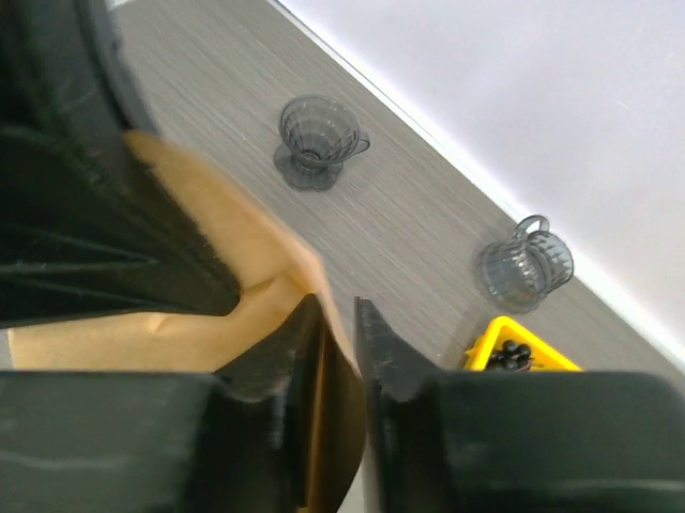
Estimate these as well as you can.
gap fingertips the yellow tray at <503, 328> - 16.7 in
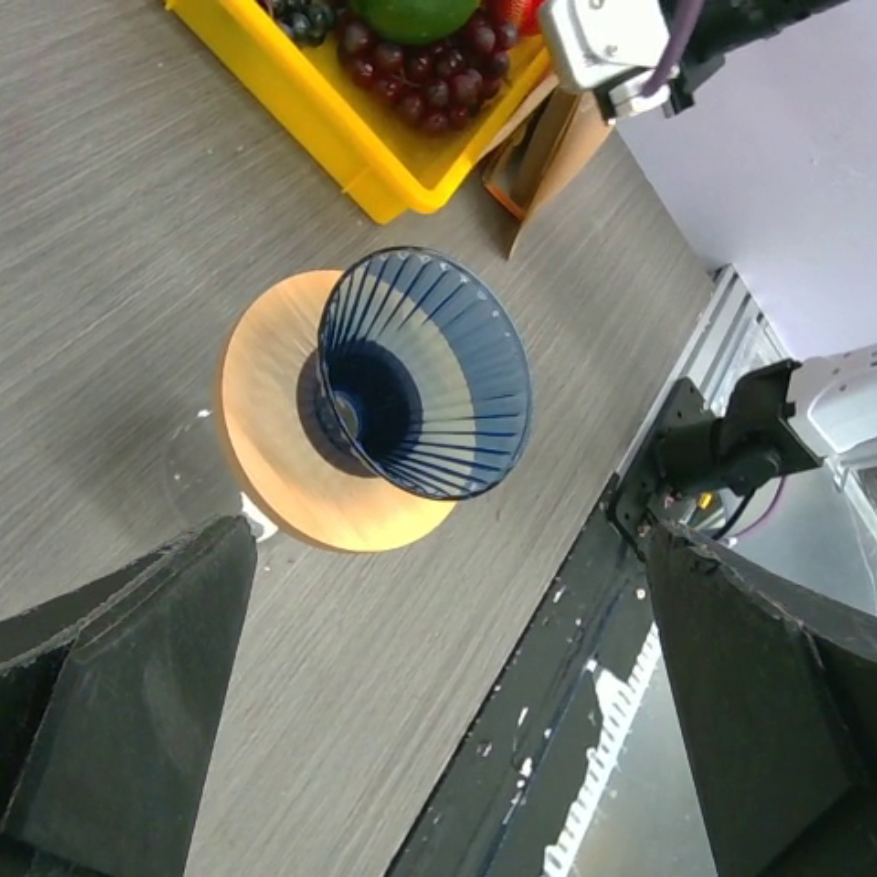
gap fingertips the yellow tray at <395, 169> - 14.2 in
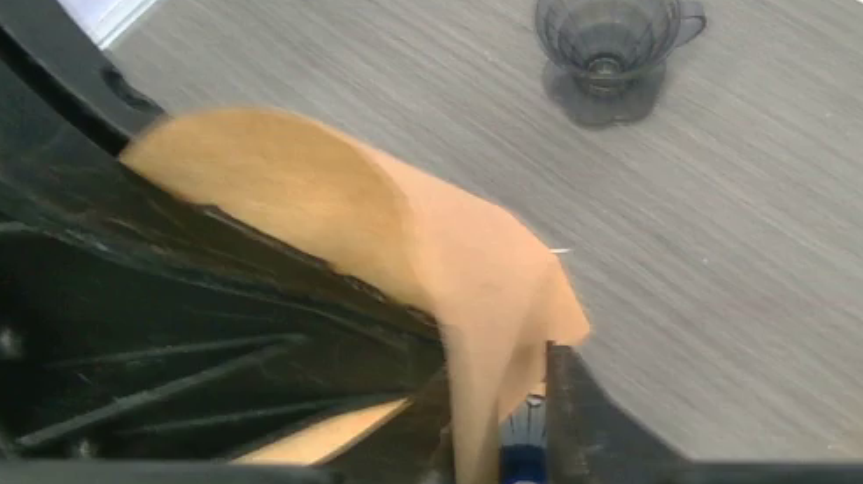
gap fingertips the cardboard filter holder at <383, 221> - 1.8 in
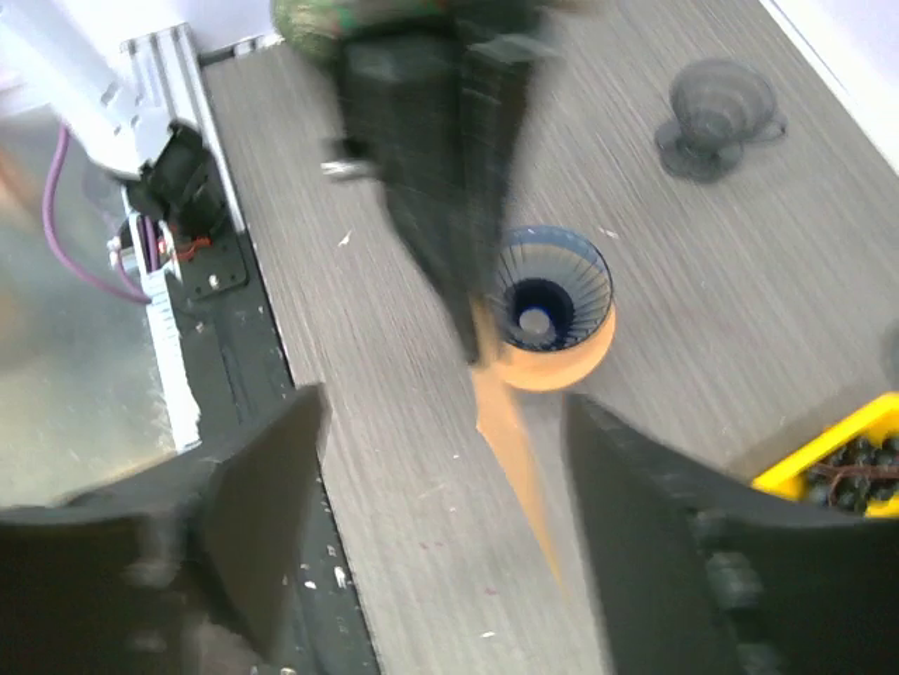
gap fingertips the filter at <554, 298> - 11.8 in
